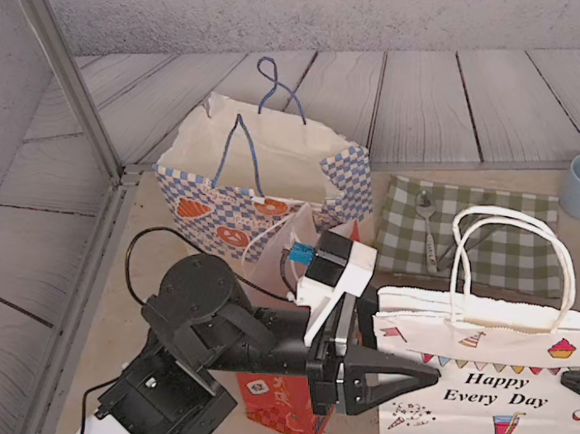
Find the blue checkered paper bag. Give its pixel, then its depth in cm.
(227, 168), 85.1 cm
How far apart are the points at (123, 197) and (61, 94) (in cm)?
22.4
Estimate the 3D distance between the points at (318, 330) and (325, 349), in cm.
1.7
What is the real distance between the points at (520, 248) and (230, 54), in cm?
60.8
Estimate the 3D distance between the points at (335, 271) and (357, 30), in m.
0.689
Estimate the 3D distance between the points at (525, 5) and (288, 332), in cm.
74.3
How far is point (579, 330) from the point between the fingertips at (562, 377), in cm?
6.4
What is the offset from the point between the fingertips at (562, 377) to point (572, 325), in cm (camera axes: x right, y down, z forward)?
-0.6, -5.0, -4.3
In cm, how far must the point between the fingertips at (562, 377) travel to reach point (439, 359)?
9.8
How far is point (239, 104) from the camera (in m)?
0.950
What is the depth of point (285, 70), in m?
1.100
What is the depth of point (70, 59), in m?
1.069
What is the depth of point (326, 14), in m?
1.030
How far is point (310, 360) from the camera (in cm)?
47.9
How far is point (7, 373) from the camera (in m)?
0.920
